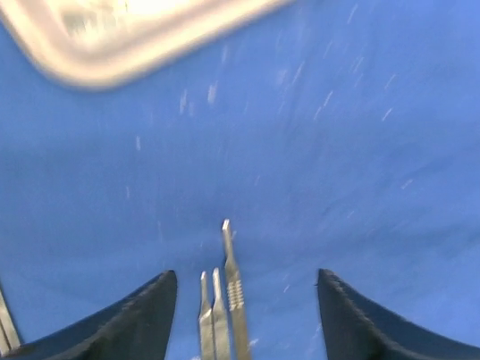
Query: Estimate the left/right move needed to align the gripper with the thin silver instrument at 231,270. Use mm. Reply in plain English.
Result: Roughly 16mm left for the thin silver instrument at 231,270.
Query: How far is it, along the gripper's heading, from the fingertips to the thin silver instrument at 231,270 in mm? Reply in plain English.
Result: Roughly 53mm ahead of the tips.
